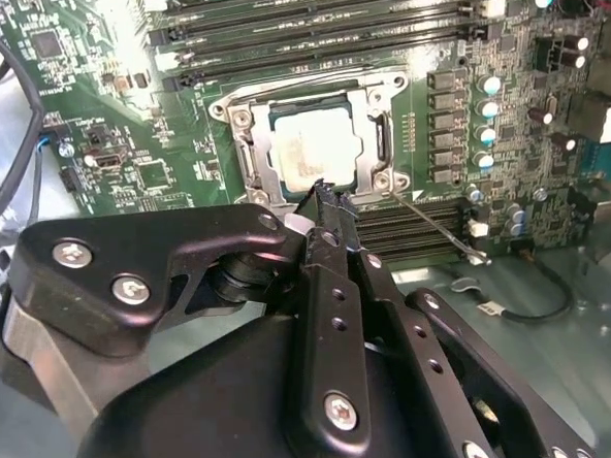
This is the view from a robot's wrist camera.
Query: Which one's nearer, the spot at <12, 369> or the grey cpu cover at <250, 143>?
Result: spot at <12, 369>
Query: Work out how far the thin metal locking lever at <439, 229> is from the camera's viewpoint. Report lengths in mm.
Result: 249
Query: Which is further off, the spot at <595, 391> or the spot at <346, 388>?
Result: spot at <595, 391>
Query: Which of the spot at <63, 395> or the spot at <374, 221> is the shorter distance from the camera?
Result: spot at <63, 395>
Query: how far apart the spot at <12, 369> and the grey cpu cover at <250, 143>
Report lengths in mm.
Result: 162
